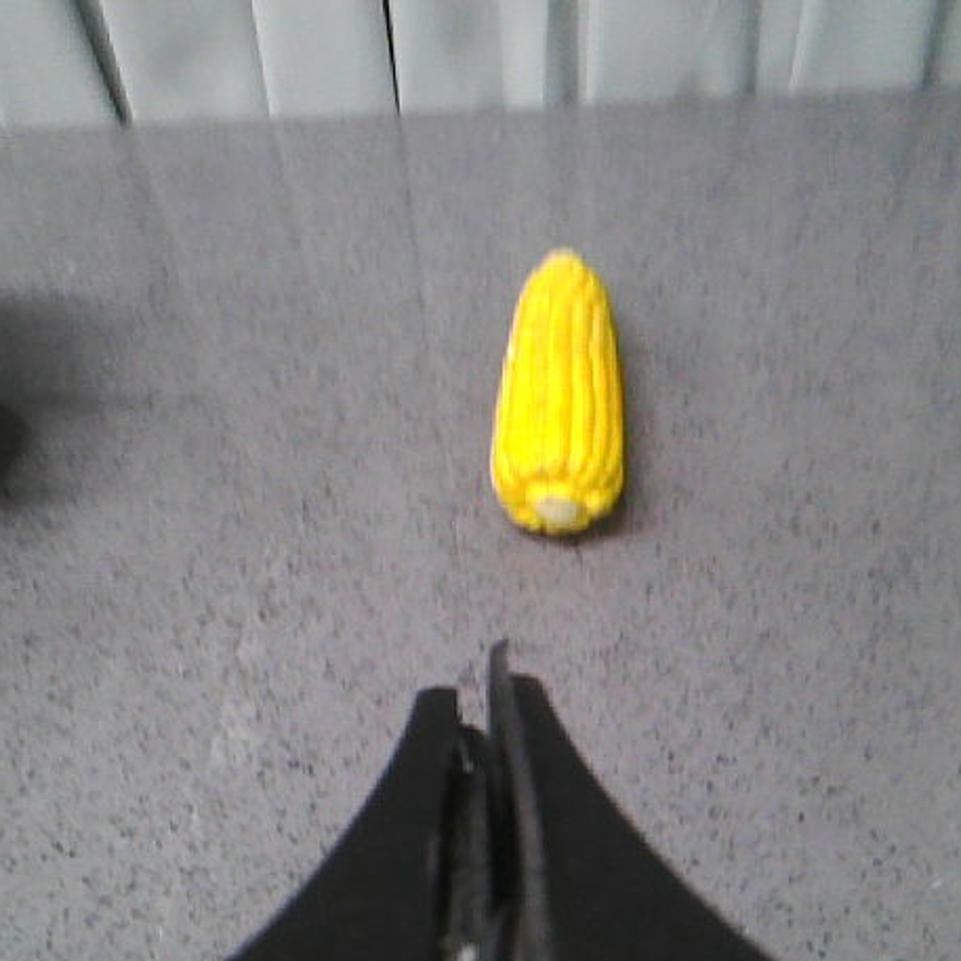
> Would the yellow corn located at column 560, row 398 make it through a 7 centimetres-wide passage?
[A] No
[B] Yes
B
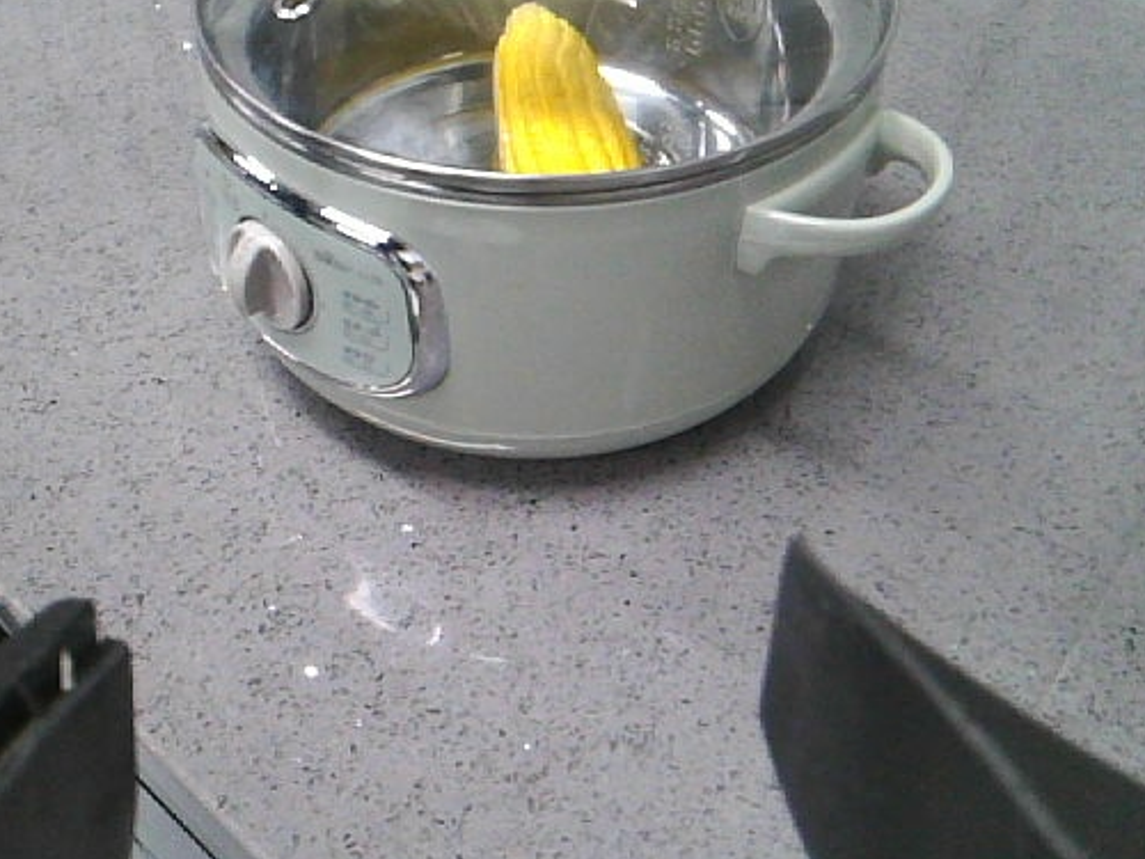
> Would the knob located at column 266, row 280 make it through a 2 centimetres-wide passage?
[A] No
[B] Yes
A
